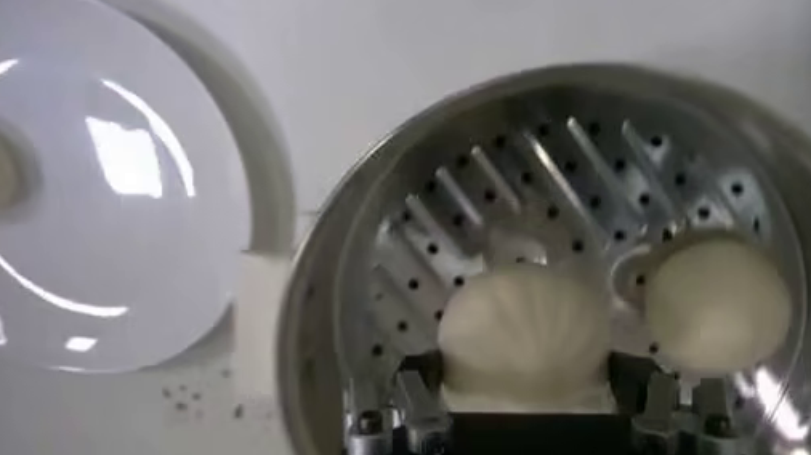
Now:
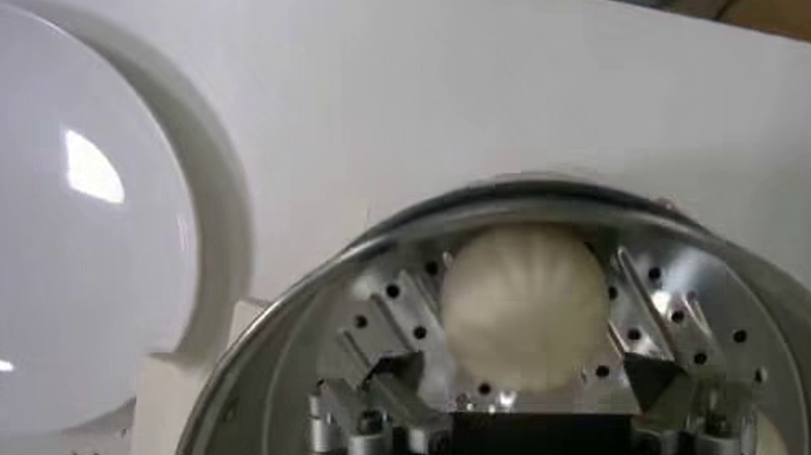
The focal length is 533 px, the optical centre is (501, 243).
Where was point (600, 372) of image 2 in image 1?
[617, 236]
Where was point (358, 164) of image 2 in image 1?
[376, 93]
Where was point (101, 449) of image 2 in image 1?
[187, 382]
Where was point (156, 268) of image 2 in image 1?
[208, 212]
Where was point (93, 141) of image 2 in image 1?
[134, 102]
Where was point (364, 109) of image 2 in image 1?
[374, 40]
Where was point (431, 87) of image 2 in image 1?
[434, 10]
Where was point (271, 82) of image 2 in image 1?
[285, 25]
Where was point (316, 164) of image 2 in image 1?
[337, 98]
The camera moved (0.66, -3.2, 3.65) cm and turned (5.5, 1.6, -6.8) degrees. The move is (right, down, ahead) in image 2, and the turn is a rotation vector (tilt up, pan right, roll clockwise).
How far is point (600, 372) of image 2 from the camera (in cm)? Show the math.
Match in image 1: (617, 236)
Lens distortion: small
Without the rotation = (617, 236) rotated by (-5.5, -1.6, 6.8) degrees = (599, 300)
Parallax in y = 300 − 372 = -72 px
Pixels from centre = 300 − 243 = 57 px
Depth = (focal length × move down − pixels from centre × move ahead) / parallax = (533 × (-3.2) − 57 × 3.65) / (-72) = (-1705.6 − 208.05) / (-72) = -1913.65 / (-72) = 26.6 cm
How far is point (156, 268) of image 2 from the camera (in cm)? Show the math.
Match in image 1: (208, 212)
Lens distortion: small
Without the rotation = (208, 212) rotated by (-5.5, -1.6, 6.8) degrees = (192, 227)
Parallax in y = 227 − 268 = -41 px
Pixels from centre = 227 − 243 = -16 px
Depth = (focal length × move down − pixels from centre × move ahead) / parallax = (533 × (-3.2) − (-16) × 3.65) / (-41) = (-1705.6 − (-58.4)) / (-41) = -1647.2 / (-41) = 40.2 cm
